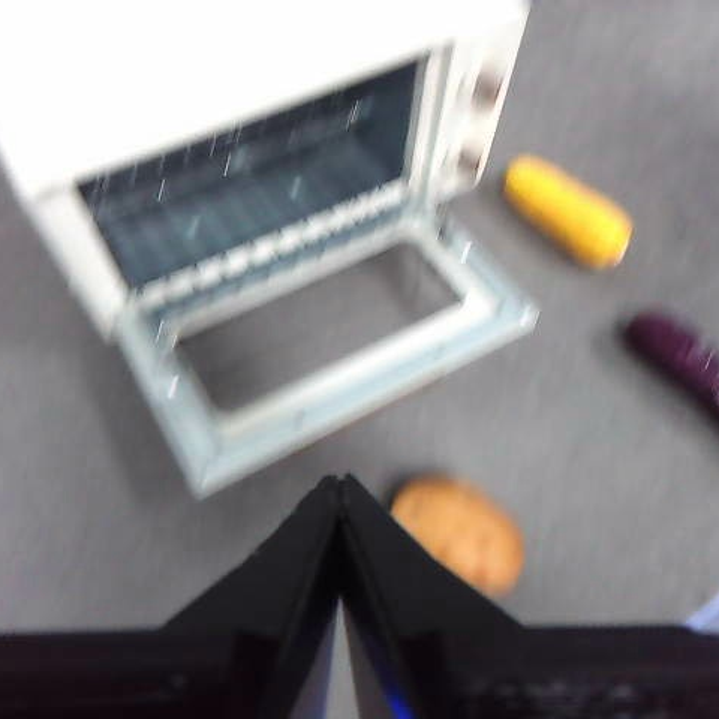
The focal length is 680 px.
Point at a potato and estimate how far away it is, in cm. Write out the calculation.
Pixel: (460, 531)
Opposite edges: (398, 478), (520, 572)
Apparent size = √((520 - 398)² + (572 - 478)²) = 154 px
Actual size ≈ 11.1 cm
Distance = focal length · actual size / apparent size = 680 · 11.1 / 154 = 49.0 cm
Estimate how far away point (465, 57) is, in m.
0.471
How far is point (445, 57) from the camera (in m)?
0.462
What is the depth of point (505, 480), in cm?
52.1
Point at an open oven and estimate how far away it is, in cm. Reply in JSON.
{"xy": [223, 90], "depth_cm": 42.5}
